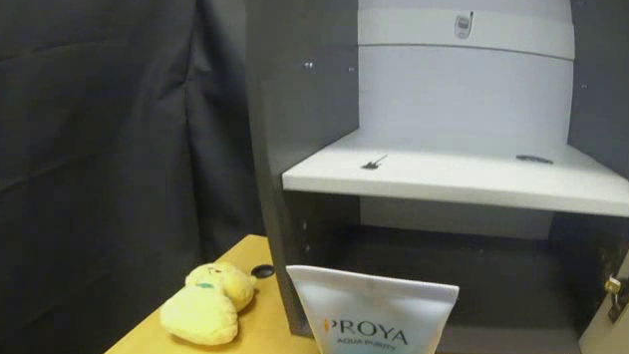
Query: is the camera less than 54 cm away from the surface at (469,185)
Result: Yes
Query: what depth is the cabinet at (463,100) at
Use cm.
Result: 45.5 cm
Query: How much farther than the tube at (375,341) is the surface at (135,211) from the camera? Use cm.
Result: 73.8 cm
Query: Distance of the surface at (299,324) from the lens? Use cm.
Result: 32.2 cm
